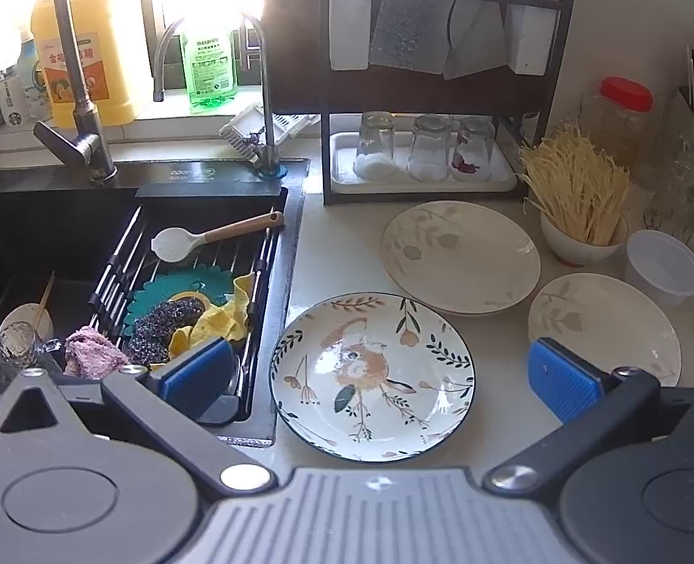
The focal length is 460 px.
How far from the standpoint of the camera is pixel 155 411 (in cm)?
8.1

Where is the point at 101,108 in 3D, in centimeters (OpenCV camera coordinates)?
(-42.3, -27.9, 65.4)

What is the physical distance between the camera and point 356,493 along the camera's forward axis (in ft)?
0.199

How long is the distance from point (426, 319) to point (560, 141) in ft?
0.932

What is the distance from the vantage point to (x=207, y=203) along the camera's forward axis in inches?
24.79

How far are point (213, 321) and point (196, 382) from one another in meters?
0.413

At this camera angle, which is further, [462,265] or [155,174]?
[155,174]

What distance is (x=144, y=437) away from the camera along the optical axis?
77 mm

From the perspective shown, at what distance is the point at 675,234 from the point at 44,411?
70.4 centimetres

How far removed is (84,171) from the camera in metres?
0.674

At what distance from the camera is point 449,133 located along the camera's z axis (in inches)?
23.94

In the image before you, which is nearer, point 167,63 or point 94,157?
point 94,157

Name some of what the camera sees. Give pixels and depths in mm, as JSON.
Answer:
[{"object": "floral plate", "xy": [373, 376], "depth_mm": 421}, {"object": "dark rack", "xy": [442, 96], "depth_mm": 540}, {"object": "black sink", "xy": [15, 243], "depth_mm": 721}, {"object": "cream plate", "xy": [459, 256], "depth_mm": 537}]

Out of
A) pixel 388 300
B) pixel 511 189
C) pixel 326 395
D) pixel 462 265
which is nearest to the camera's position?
pixel 326 395

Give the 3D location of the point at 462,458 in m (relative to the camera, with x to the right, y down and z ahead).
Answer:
(0.096, 0.153, 0.365)

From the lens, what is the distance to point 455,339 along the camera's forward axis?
42.5 centimetres

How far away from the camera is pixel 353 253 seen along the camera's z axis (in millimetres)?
543

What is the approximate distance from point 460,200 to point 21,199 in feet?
2.447
